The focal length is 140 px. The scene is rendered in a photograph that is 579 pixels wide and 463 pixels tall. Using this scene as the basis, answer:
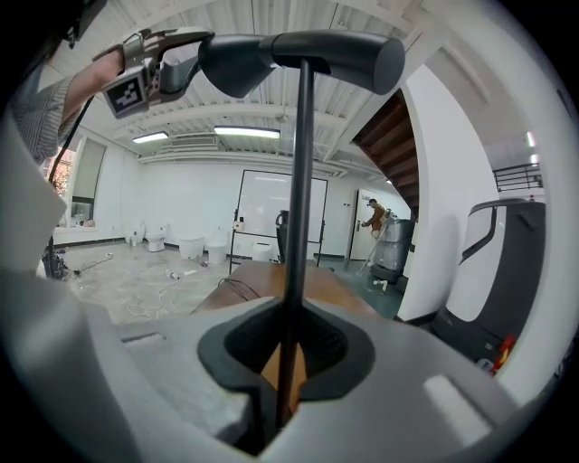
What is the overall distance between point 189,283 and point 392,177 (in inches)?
156.61

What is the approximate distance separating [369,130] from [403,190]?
1.371m

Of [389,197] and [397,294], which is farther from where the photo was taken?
[389,197]

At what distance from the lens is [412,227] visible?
179.3cm

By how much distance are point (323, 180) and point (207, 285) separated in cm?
230.1

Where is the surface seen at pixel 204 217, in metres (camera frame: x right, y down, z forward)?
(-2.241, -0.366, 3.230)

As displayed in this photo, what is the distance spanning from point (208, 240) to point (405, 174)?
15.137ft

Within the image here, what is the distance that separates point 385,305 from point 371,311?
3.979 feet

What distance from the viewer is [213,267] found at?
2526 mm

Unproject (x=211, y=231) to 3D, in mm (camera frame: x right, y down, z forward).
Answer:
(-2060, 13, 3262)

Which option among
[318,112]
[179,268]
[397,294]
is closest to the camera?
[397,294]

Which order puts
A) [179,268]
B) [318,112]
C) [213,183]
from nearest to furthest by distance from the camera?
[318,112] → [179,268] → [213,183]

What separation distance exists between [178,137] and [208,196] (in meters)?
1.652

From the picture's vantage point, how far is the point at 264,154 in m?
3.093

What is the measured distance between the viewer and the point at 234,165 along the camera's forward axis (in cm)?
326.6

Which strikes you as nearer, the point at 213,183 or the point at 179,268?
the point at 179,268

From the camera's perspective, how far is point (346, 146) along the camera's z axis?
2.244 m

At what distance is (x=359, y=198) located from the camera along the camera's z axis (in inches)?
141.16

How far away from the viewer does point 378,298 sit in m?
1.379

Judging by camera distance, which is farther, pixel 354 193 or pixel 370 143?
pixel 354 193

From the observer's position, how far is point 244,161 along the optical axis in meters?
3.196

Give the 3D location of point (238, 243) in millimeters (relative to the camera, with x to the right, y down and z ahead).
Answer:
(-1323, 312, 3330)

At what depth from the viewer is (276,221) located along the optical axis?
1418 millimetres
